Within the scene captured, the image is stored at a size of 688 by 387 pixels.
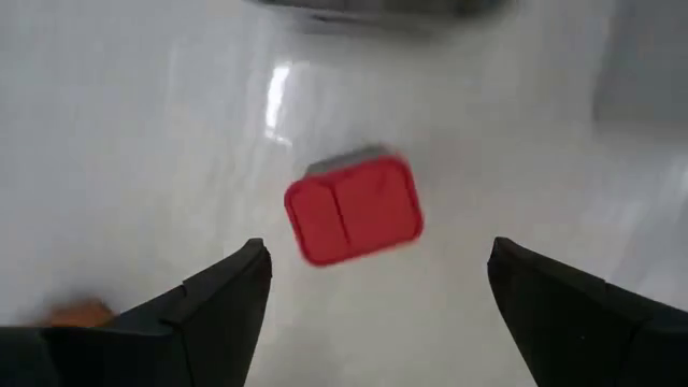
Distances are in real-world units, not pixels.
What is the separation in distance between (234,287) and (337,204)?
99 millimetres

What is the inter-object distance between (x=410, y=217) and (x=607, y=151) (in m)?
0.18

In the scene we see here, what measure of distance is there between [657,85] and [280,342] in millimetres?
339

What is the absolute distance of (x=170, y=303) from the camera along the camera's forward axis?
0.215 ft

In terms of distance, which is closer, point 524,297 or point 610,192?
point 524,297

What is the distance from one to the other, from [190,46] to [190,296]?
8.54 inches

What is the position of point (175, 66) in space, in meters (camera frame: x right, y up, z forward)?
(-0.117, 0.090, 0.235)

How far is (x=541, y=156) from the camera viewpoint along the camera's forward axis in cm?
25.3

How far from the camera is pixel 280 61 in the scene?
0.24m

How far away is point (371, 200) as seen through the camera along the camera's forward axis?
0.568 ft

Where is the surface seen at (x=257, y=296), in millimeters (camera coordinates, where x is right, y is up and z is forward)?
(-24, -26, 92)

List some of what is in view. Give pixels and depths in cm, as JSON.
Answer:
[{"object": "loose red container", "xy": [354, 210], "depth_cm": 17.4}]

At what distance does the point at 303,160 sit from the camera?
25.2cm

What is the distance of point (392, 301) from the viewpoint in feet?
0.91

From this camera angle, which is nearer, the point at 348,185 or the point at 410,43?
the point at 348,185

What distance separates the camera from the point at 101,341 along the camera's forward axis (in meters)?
0.04

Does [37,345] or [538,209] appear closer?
[37,345]

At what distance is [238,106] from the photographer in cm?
24.2
